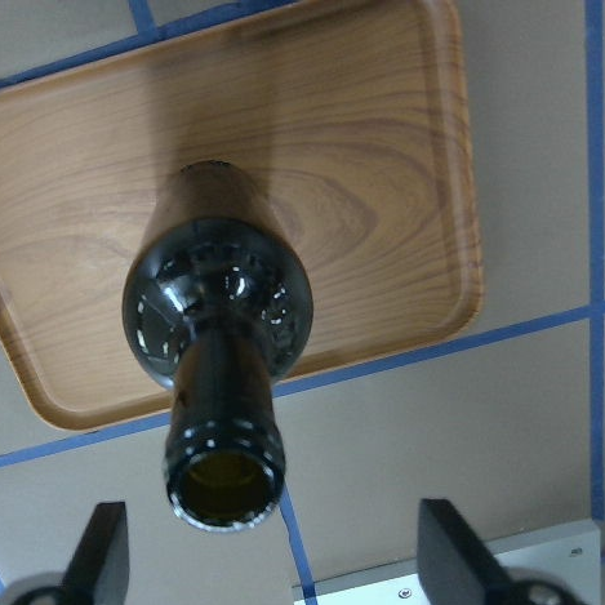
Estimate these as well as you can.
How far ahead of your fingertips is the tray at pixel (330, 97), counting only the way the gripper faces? About 0.202 metres
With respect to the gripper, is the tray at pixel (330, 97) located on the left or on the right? Right
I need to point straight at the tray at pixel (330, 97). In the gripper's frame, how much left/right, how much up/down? Right: 0.047 metres; up: 0.158 metres
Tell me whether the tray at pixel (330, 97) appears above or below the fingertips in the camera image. Above
